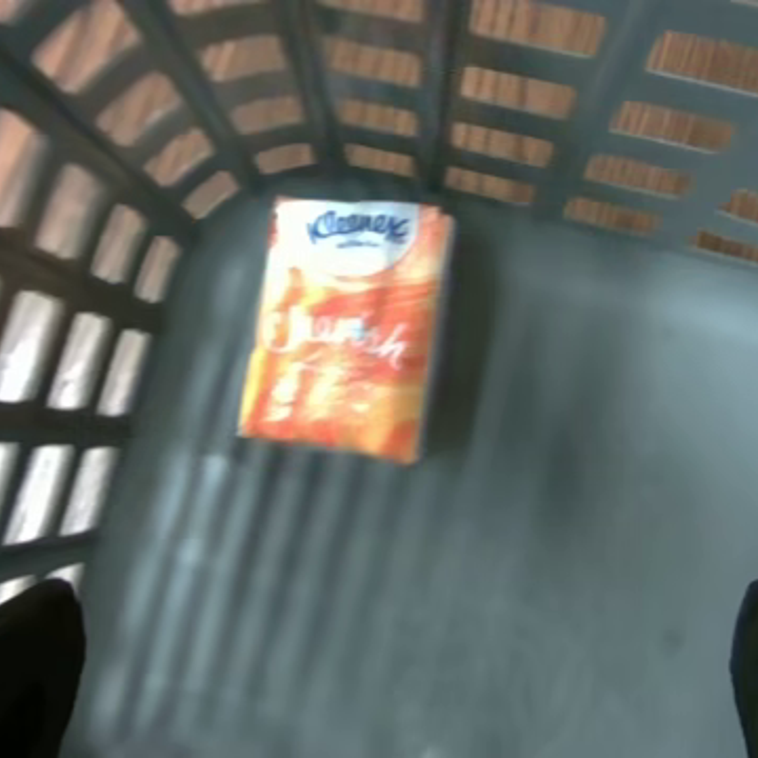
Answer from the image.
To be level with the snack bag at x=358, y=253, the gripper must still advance 12.8 cm.
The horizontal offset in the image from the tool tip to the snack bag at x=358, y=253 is 1.1 cm left.
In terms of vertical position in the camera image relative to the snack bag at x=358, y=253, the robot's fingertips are further down.
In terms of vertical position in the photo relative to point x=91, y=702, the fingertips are further up.
